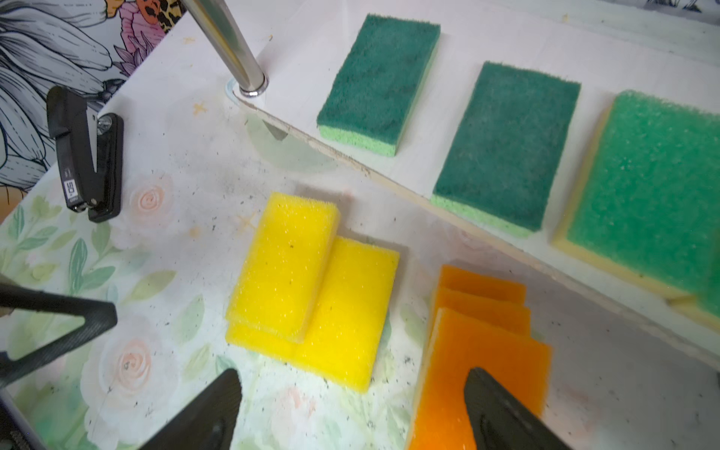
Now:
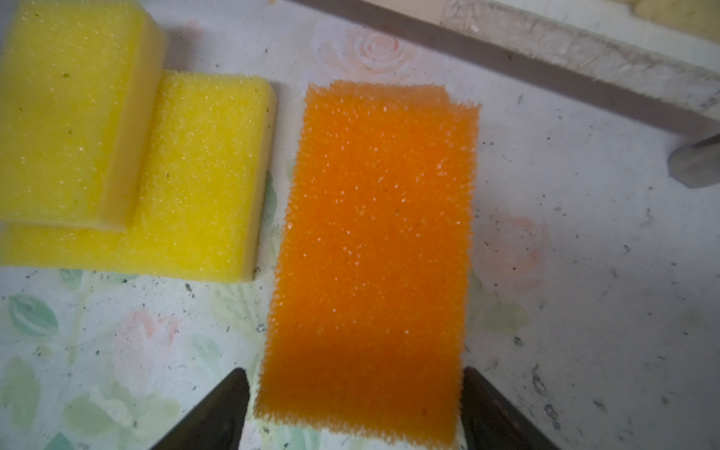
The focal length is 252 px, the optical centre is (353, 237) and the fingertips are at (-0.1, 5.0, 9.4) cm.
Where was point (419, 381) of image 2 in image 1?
out of view
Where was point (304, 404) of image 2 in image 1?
out of view
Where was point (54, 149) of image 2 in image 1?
[281, 290]
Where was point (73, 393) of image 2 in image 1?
[245, 434]
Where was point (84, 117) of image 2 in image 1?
[299, 275]
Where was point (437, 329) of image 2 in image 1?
out of view
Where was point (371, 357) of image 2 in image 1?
out of view
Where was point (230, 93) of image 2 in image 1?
[376, 260]
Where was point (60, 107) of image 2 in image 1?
[287, 265]
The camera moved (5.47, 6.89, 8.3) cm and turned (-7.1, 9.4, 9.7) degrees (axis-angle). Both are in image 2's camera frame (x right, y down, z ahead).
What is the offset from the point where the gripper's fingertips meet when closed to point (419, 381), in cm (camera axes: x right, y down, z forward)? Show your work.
In image 1: out of view, so can't triangulate
Depth by eye: about 8.2 cm
Right of the camera: about 2.1 cm
Down from the camera: about 4.4 cm
From the fingertips = (right, down, depth) - fingertips = (2.1, 4.4, 8.2) - (-0.1, 5.0, 9.4) = (2.2, -0.6, -1.2) cm
Would closing now pinch that exact spot? maybe
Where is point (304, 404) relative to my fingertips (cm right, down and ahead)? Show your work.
In image 1: out of view, so can't triangulate
Depth by eye: about 8.3 cm
Right of the camera: about -1.6 cm
Down from the camera: about 5.1 cm
From the fingertips = (right, down, depth) - fingertips = (-1.6, 5.1, 8.3) - (-0.1, 5.0, 9.4) = (-1.5, 0.1, -1.1) cm
Would closing now pinch that exact spot? yes
